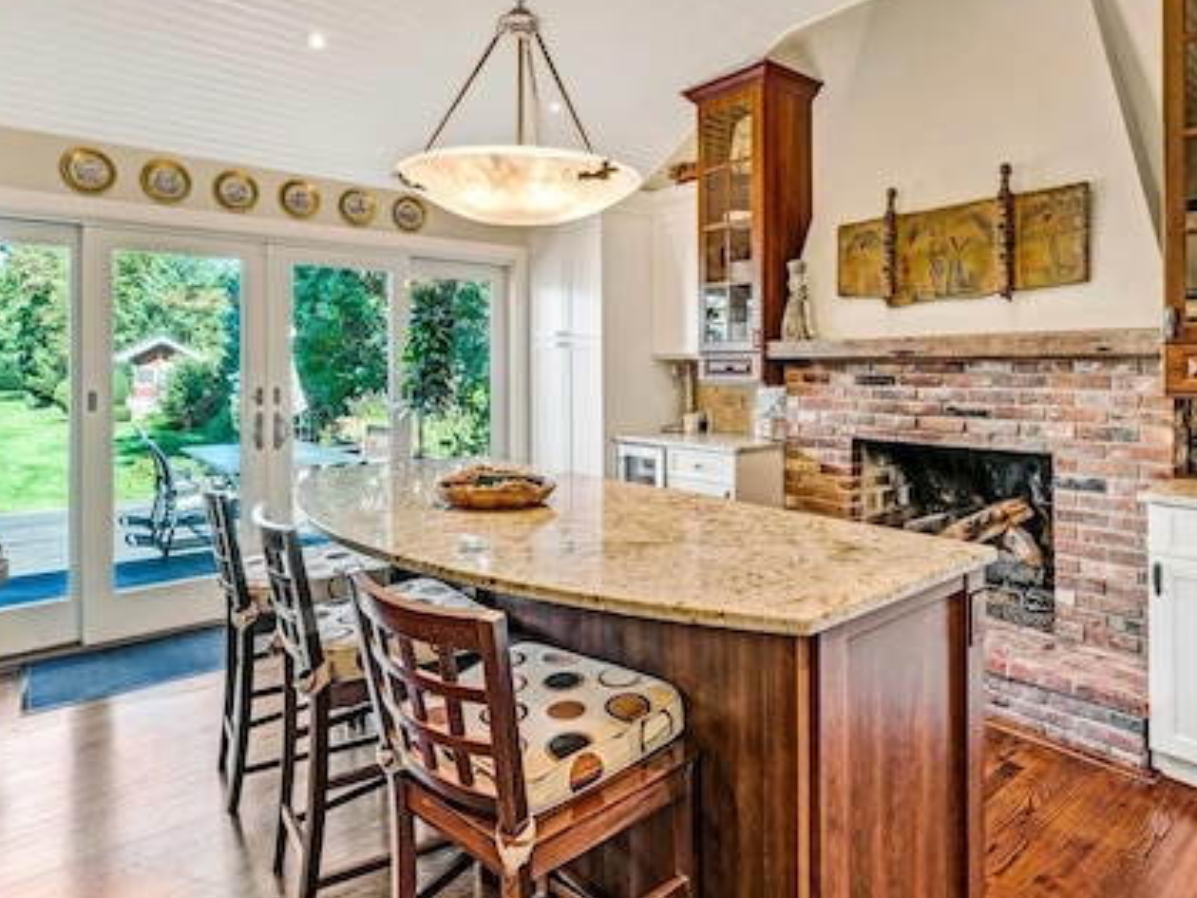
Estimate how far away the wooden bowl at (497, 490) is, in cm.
238.9
